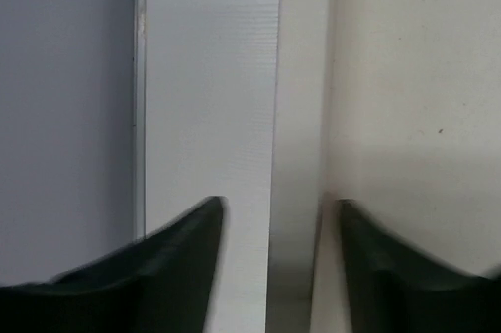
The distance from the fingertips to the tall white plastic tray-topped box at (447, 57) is 8.2 cm.
